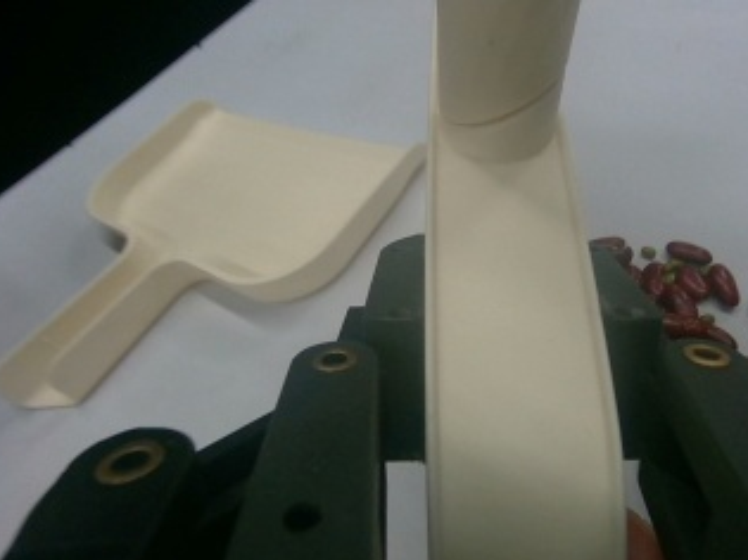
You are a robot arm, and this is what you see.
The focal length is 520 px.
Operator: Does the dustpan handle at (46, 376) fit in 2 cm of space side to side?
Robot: No.
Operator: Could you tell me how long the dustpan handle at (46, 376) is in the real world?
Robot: Around 8.2 cm, longest side.
